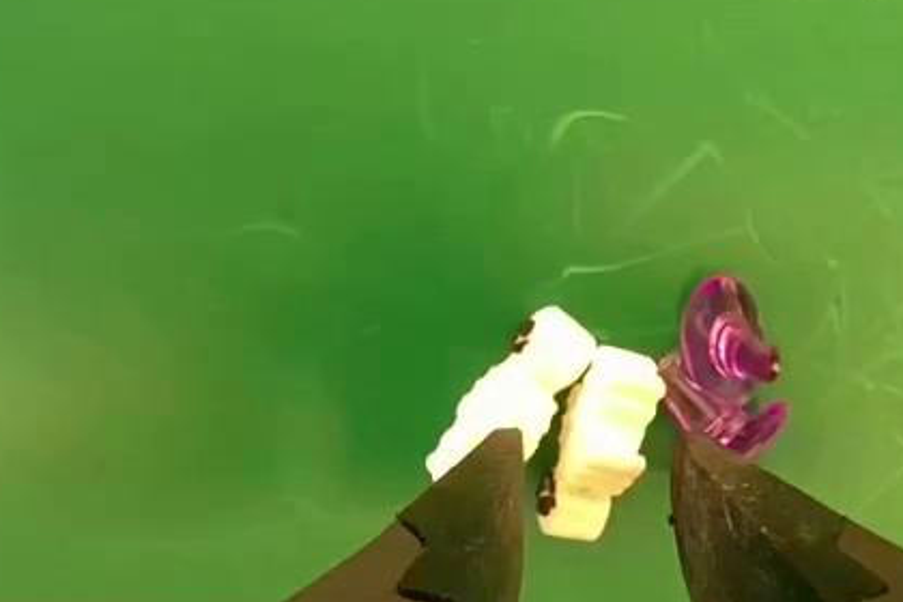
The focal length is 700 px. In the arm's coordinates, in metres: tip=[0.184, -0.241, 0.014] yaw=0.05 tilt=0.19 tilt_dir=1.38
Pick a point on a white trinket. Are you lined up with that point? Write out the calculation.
White trinket: at (592, 446)
Where the gripper would land: (610, 453)
Gap right in the image ≈ -0.003 m
Gap up in the image ≈ 0.001 m
Image right, in the arm's axes = (cos(yaw), sin(yaw)) = (cos(0.05), sin(0.05)) = (0.999, 0.050)
Image up, in the arm's axes = (-sin(yaw), cos(yaw)) = (-0.050, 0.999)
Move = gap right * image right + gap up * image up = -0.003 * (0.999, 0.050) + 0.001 * (-0.050, 0.999) = (-0.003, 0.001) m
Target = tip + move = (0.184, -0.241) + (-0.003, 0.001) = (0.181, -0.240) m
Length of the move = sqrt((-0.003)^2 + 0.001^2) = 0.003 m
Lined up (within 0.02 m)? 0.003 < 0.02, so yes
